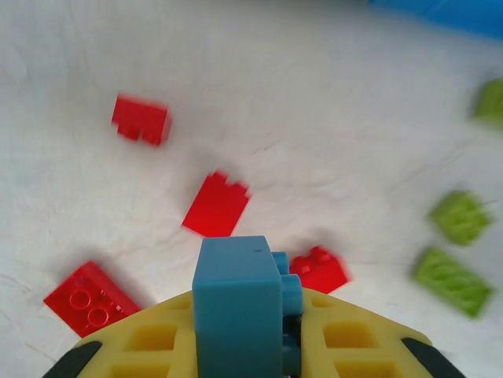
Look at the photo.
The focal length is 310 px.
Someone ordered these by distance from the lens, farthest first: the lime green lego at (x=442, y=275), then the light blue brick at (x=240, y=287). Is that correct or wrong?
correct
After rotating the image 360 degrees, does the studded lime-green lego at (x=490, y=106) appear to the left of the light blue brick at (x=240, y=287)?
no
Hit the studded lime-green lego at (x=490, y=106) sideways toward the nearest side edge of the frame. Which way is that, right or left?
right
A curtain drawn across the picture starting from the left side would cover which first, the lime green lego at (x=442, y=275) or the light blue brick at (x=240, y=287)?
the light blue brick
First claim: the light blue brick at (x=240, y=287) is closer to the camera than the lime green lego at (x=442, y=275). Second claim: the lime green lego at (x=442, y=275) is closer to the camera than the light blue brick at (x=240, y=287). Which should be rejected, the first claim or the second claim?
the second claim
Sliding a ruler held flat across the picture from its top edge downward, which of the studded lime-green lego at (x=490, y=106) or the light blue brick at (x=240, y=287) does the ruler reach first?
the studded lime-green lego
